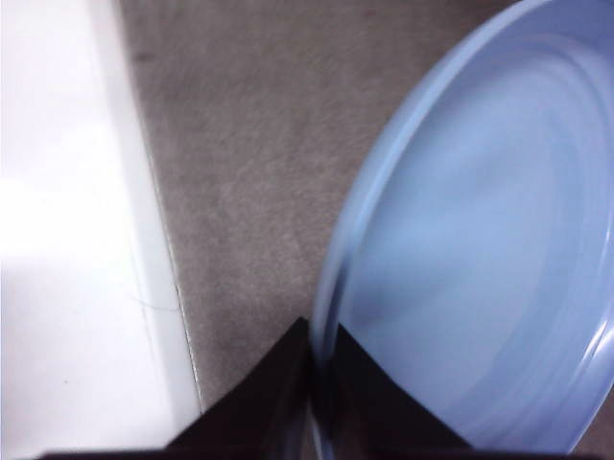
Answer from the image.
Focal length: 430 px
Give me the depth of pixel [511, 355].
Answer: It's about 18.0 centimeters away.
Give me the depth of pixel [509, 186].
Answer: It's about 15.5 centimeters away.
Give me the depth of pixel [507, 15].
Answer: It's about 11.1 centimeters away.
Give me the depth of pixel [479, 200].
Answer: It's about 14.9 centimeters away.
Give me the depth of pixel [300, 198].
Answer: It's about 24.2 centimeters away.
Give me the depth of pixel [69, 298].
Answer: It's about 19.9 centimeters away.
